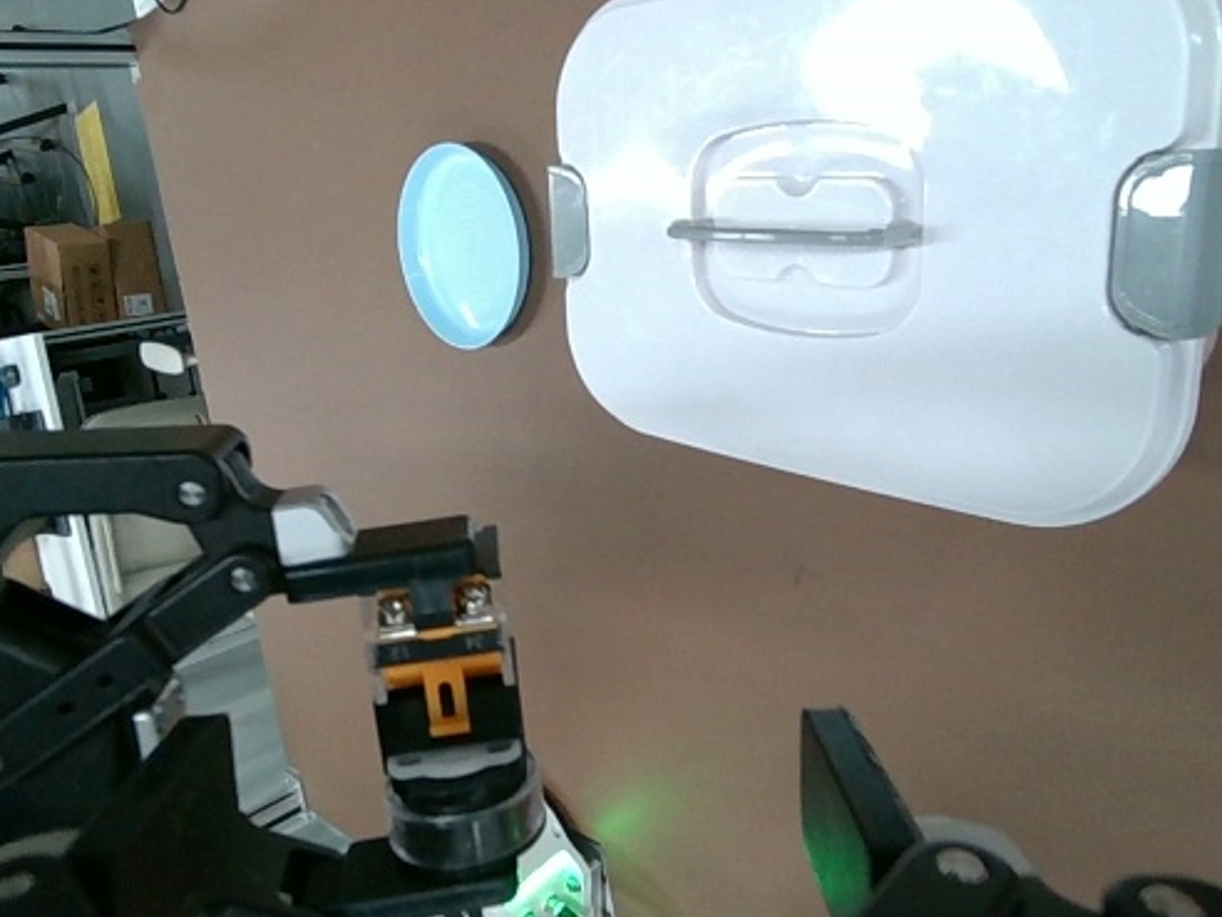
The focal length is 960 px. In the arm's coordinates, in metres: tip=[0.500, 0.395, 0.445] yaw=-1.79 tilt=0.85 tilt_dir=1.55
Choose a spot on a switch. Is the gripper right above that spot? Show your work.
Switch: at (450, 702)
Where the gripper would land: (1131, 397)
Error right in the image ≈ -0.030 m
Error up in the image ≈ -0.012 m
Image right, in the arm's axes = (cos(yaw), sin(yaw)) = (cos(-1.79), sin(-1.79)) = (-0.217, -0.976)
Image up, in the arm's axes = (-sin(yaw), cos(yaw)) = (0.976, -0.217)
Move = error right * image right + error up * image up = -0.030 * (-0.217, -0.976) + (-0.012) * (0.976, -0.217) = (-0.005, 0.032) m
Goal = tip + move = (0.500, 0.395) + (-0.005, 0.032) = (0.495, 0.427) m
Length of the move = sqrt((-0.005)^2 + 0.032^2) = 0.032 m
Lined up (within 0.02 m)? 0.032 >= 0.02, so no
